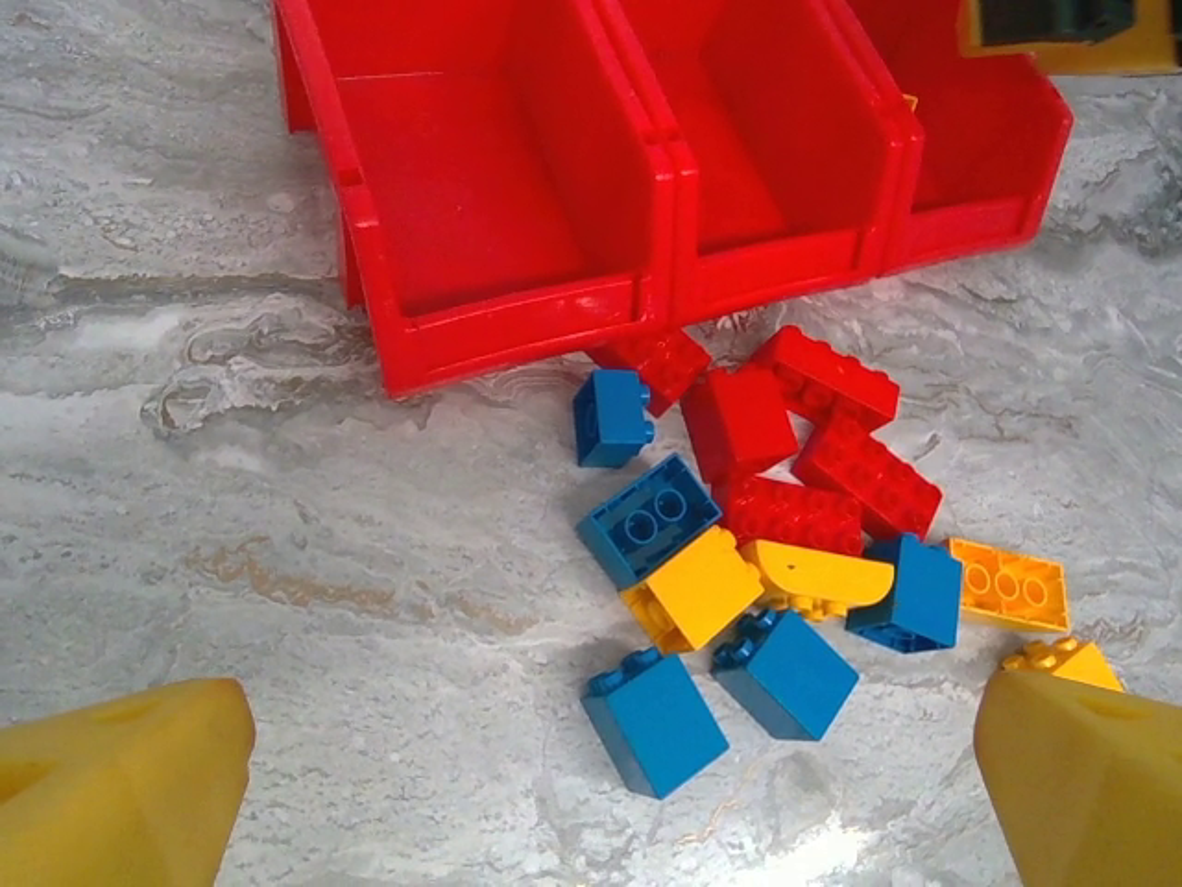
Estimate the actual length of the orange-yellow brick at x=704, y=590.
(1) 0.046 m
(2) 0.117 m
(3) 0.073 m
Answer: (1)
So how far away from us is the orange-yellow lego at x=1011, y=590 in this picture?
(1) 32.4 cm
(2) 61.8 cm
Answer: (1)
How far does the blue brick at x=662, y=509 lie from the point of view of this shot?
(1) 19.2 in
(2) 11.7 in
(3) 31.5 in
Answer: (2)
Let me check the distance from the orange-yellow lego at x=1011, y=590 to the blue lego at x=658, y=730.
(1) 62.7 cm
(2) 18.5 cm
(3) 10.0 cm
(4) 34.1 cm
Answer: (2)
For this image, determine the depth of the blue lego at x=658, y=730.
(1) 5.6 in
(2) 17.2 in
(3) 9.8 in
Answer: (3)
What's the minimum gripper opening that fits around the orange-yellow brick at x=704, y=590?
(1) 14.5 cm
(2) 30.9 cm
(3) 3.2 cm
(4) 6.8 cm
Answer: (3)
